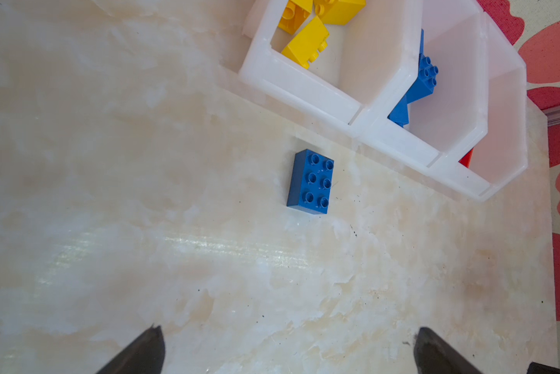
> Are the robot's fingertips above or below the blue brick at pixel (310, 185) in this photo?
Below.
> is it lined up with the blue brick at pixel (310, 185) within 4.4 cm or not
Yes.
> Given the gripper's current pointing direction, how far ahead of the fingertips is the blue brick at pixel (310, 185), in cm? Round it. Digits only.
14
